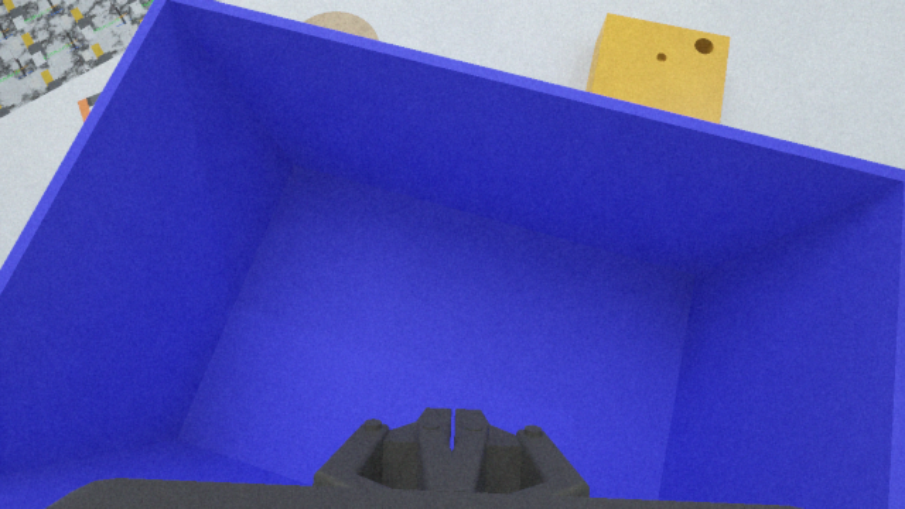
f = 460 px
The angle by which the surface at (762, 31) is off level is 0 degrees.
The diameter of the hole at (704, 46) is 1.6cm.
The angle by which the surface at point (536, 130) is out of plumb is 0 degrees.
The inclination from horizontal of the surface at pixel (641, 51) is 0 degrees.
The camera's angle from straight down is 15 degrees.
